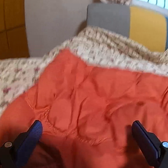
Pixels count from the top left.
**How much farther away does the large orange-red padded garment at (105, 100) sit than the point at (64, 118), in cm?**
2.8 centimetres

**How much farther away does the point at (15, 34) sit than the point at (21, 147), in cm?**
106.7 centimetres

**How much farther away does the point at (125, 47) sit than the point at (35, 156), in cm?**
74.6 centimetres

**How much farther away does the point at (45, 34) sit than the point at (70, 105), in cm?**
119.5 centimetres

